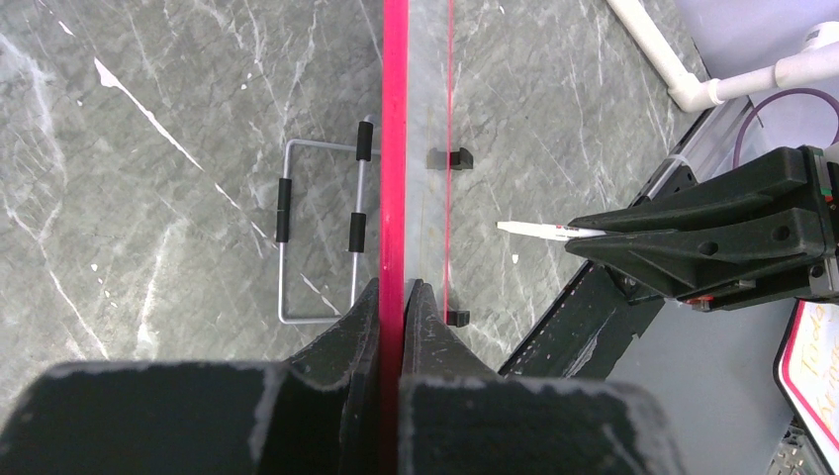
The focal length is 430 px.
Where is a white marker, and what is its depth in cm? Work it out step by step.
Pixel: (549, 232)
Edge pixels: (497, 228), (598, 235)
Size in pixels = sqrt((598 - 497)^2 + (235 - 228)^2) = 101 px
True size: about 6.4 cm
Distance from the camera = focal length * true size / size in pixels = 430 * 6.4 / 101 = 27.2 cm
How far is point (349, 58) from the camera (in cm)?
37.9
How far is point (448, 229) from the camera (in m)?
0.417
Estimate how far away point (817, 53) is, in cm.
43.2
